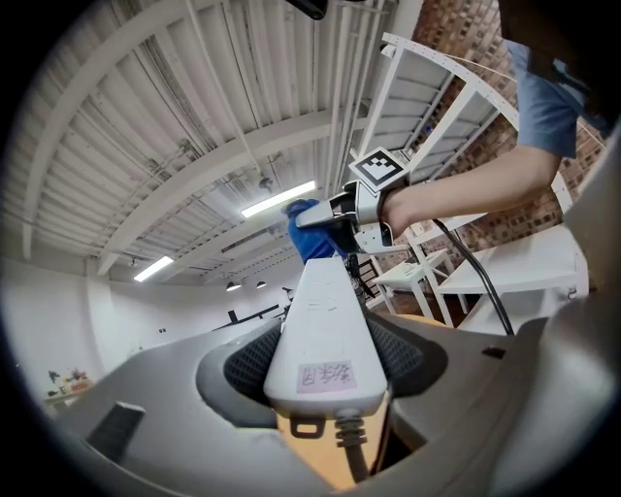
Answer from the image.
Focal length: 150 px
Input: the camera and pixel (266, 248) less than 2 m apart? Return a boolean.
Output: false
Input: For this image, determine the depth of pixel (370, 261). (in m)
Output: 3.162 m
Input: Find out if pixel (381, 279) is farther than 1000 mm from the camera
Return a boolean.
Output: true
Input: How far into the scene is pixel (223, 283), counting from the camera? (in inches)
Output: 168.5 in
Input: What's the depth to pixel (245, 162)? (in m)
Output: 1.445 m
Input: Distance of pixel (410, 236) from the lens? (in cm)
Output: 103.4 cm
